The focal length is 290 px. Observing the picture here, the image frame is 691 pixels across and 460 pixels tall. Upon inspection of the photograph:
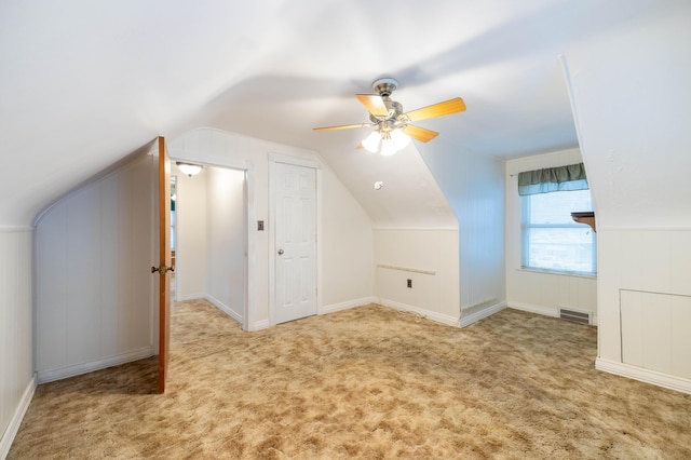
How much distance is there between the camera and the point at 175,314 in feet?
13.2

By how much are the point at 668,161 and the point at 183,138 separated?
156 inches

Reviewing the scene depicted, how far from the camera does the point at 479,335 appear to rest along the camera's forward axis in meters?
3.26

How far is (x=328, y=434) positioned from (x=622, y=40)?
2.76 meters

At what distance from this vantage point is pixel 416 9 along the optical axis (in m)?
1.41

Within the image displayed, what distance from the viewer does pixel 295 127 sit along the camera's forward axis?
118 inches

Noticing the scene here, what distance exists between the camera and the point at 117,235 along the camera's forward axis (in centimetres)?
262

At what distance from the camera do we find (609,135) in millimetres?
2031

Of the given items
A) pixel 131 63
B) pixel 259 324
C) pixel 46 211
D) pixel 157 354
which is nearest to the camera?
pixel 131 63

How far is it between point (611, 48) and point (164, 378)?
140 inches

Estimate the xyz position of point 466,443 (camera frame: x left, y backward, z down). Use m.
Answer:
(-0.68, -1.65, 1.20)

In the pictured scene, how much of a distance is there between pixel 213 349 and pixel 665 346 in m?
3.83

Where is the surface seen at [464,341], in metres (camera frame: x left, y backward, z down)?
(-1.26, -3.09, 1.18)

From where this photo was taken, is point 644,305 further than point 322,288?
No

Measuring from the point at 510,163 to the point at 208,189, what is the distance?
4.71 meters

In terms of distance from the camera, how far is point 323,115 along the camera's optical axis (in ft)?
8.62

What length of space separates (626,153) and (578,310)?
95.6 inches

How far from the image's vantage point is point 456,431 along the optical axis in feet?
5.70

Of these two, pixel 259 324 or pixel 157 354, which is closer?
pixel 157 354

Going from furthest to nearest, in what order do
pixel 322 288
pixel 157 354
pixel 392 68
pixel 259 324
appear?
pixel 322 288, pixel 259 324, pixel 157 354, pixel 392 68

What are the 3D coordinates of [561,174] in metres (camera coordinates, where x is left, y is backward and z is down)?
(-2.74, -3.71, -0.70)

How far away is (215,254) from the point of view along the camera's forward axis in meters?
4.57

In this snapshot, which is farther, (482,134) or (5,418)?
(482,134)
